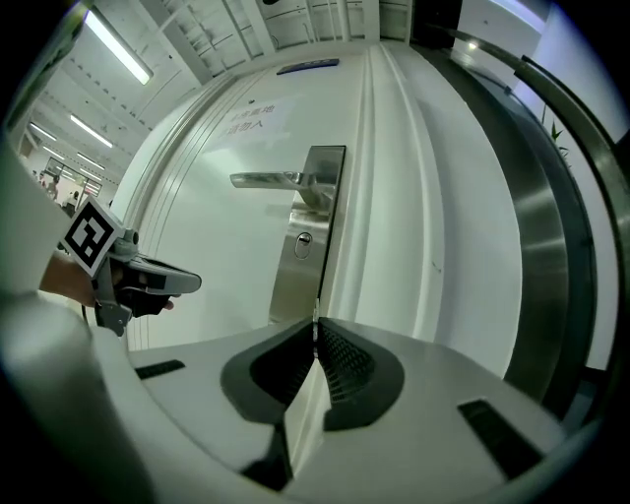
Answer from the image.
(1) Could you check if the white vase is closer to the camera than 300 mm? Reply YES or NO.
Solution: Not in frame
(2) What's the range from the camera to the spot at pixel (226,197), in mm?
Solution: 291
